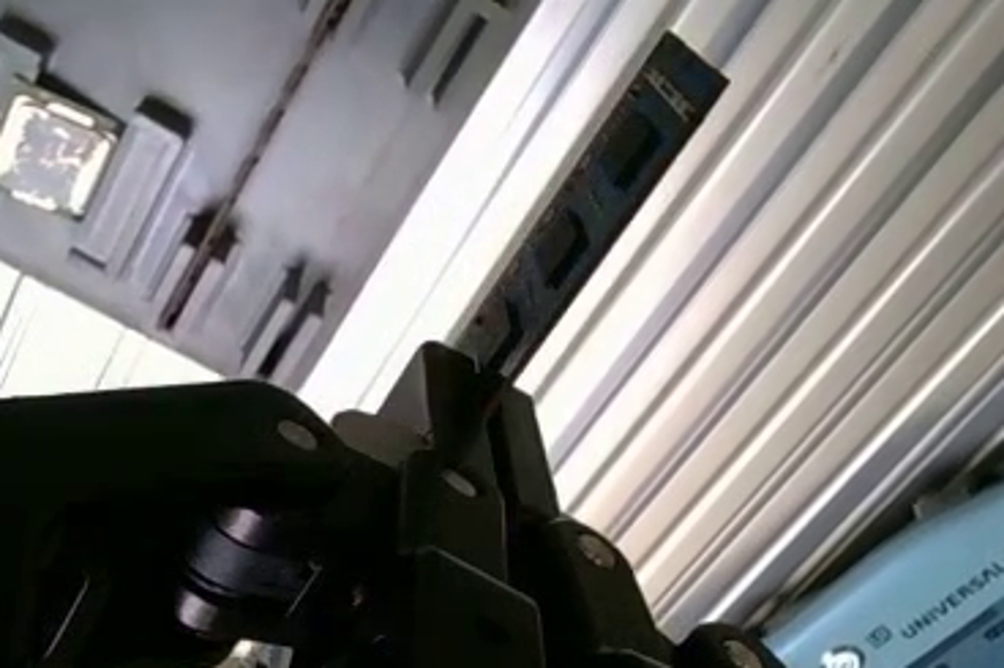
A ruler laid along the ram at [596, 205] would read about 48mm.
